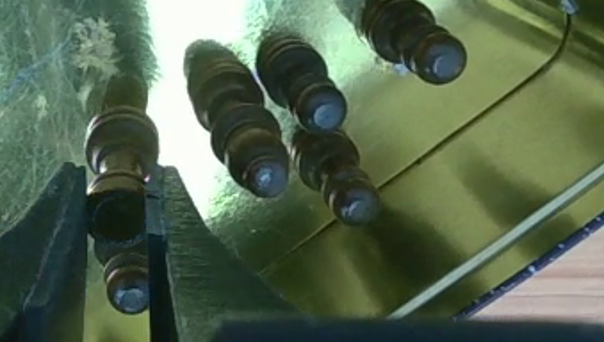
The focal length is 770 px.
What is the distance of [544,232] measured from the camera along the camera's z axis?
17.1cm

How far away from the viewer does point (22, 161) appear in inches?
6.92

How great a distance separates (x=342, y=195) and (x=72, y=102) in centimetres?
6.5

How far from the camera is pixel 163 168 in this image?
14.1 cm

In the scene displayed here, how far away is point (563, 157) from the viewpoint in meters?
0.181

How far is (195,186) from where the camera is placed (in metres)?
0.193

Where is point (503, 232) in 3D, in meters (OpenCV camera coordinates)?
(0.042, 0.012, 0.178)

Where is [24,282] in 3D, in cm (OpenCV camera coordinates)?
(-3.2, 1.3, 8.6)

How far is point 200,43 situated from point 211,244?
0.084m

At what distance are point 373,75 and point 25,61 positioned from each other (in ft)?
0.277

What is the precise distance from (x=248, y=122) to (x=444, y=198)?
6.0 cm

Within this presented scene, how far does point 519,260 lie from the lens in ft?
0.556

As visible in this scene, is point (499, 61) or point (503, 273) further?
point (499, 61)

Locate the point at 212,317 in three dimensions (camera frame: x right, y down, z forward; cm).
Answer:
(-0.9, 1.5, 7.9)

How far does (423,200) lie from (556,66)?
0.150 feet

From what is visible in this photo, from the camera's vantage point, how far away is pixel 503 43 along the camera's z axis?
200 mm

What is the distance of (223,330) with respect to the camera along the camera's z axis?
3.5cm

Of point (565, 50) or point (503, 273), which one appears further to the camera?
point (565, 50)

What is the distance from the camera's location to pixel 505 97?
0.678 feet

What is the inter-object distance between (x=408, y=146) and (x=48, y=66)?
9.5 centimetres
